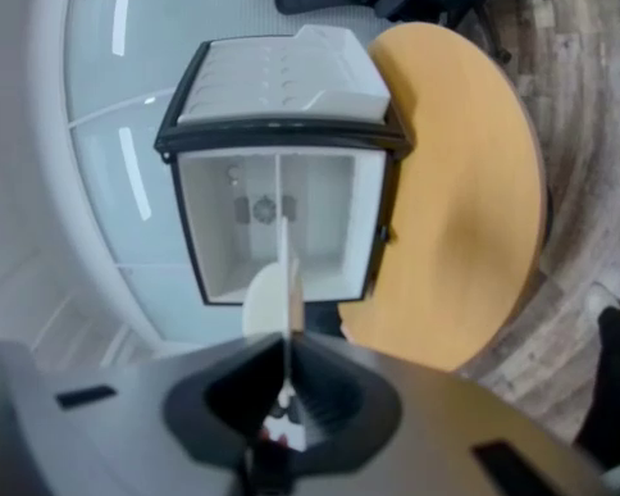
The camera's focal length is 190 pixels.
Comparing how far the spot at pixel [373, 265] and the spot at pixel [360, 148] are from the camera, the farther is the spot at pixel [373, 265].
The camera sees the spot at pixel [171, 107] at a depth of 25.7 centimetres.
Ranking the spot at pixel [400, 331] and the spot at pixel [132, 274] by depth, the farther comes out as the spot at pixel [132, 274].
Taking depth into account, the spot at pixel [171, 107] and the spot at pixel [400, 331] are 65.1 centimetres apart.
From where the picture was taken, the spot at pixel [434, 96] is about 23.8 centimetres away.
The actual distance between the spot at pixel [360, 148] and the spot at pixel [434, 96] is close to 15.4 centimetres.
